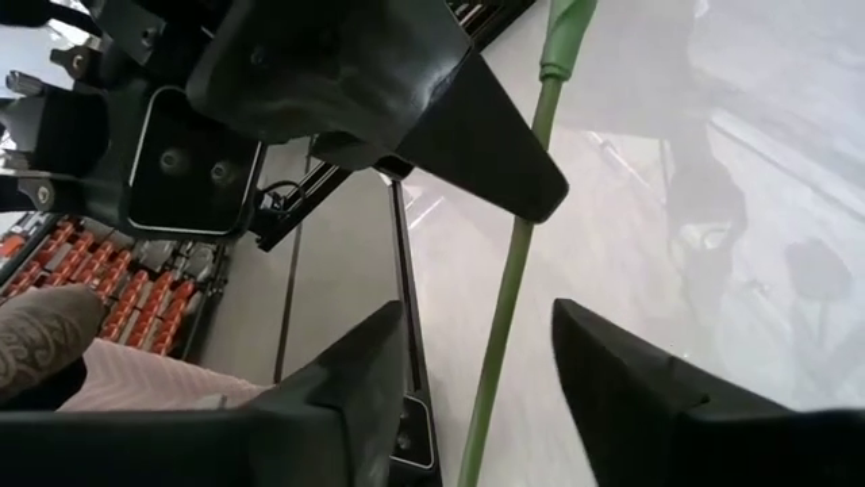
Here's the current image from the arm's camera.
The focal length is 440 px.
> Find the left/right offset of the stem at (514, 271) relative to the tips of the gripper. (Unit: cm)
0.7 centimetres to the right.
